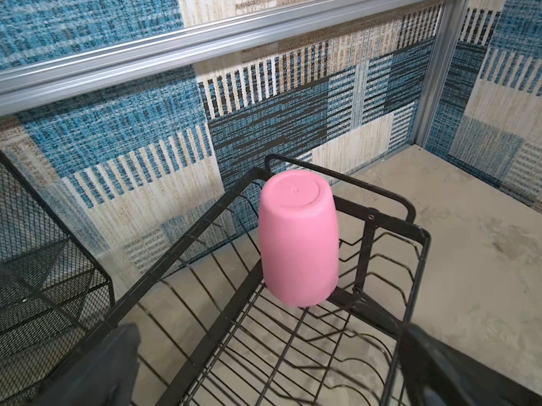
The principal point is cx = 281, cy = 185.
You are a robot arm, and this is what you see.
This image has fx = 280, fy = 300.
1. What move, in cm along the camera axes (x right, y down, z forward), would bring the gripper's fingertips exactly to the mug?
(2.1, -2.7, 11.2)
